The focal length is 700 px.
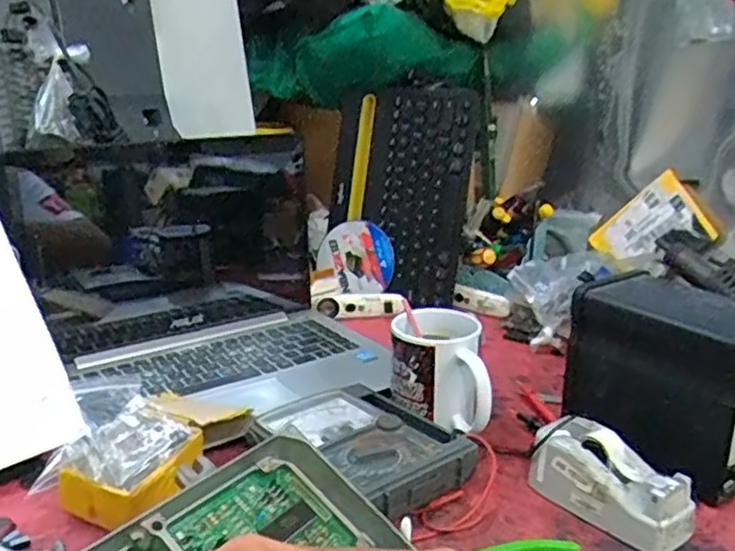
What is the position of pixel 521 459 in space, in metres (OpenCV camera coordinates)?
(0.130, 0.156, 0.594)

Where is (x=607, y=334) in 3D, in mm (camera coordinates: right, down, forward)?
(198, 49, 579)

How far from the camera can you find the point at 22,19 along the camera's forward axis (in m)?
0.716

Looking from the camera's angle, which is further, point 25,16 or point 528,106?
point 528,106

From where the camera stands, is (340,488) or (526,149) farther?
(526,149)

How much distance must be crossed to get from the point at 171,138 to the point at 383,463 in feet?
1.565

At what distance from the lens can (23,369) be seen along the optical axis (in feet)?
1.942

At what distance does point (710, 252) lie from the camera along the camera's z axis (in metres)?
0.797

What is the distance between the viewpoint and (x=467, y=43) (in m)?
0.931

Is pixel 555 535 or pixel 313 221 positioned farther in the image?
pixel 313 221

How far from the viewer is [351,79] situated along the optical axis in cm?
93.1

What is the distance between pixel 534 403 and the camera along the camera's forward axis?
2.174ft

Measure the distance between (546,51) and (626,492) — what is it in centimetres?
77.4

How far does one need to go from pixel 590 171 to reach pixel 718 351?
0.584m

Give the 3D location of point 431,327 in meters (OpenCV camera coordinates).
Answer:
(0.061, 0.050, 0.673)

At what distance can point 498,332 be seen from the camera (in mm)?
874

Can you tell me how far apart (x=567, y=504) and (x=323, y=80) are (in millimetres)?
652

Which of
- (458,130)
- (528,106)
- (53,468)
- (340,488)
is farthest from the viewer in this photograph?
(528,106)

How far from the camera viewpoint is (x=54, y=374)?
0.603 metres

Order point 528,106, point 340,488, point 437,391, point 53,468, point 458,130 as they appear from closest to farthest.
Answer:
point 340,488 < point 53,468 < point 437,391 < point 458,130 < point 528,106

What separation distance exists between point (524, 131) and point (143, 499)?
2.478 feet

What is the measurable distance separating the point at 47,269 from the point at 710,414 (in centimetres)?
81.4

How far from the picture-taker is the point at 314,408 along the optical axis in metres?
0.611
